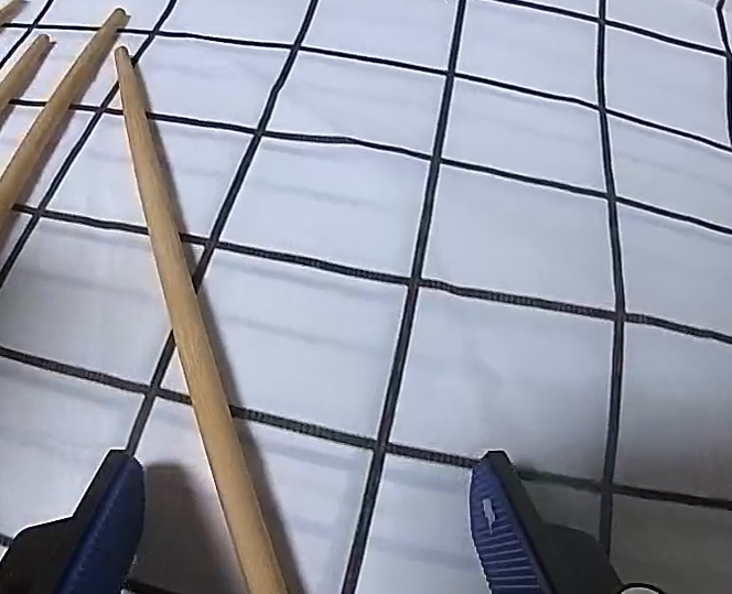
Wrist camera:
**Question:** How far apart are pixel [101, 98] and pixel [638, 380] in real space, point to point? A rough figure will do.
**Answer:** 6 in

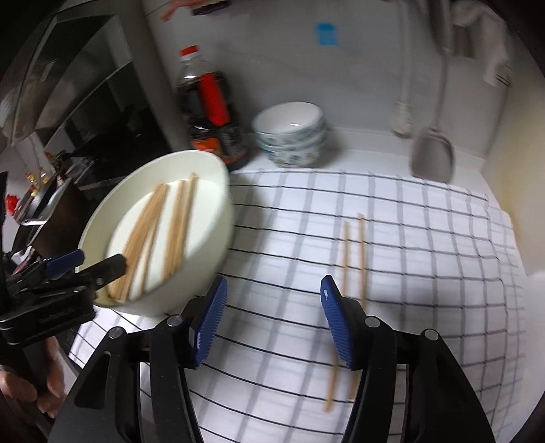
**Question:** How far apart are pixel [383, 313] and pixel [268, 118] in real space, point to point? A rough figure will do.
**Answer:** 14 in

